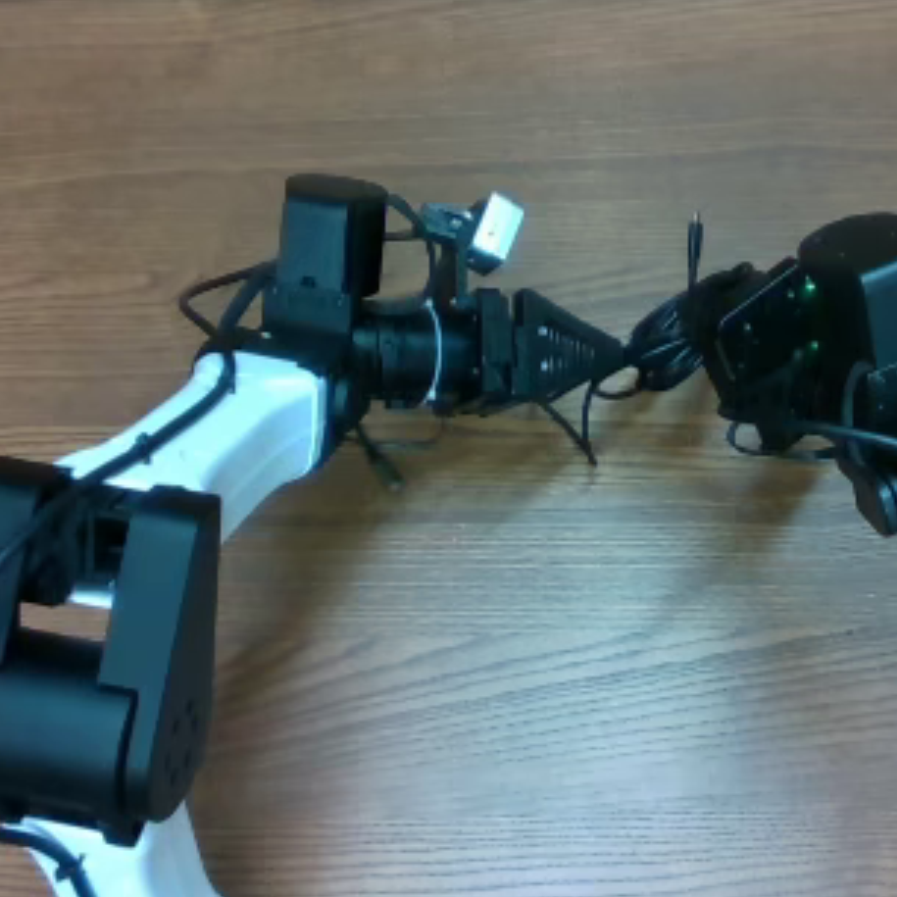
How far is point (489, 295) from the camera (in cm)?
77.8
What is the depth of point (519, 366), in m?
0.784
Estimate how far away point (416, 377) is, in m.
0.786
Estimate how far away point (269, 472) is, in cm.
63.0
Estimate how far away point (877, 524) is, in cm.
63.4
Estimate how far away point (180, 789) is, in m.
0.518
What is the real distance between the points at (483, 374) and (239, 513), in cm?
21.3
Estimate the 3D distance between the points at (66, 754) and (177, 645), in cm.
5.6
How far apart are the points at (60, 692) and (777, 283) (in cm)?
43.6
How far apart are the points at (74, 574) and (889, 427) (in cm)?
37.8
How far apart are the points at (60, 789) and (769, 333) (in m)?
0.440
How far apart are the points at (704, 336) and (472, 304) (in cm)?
14.1
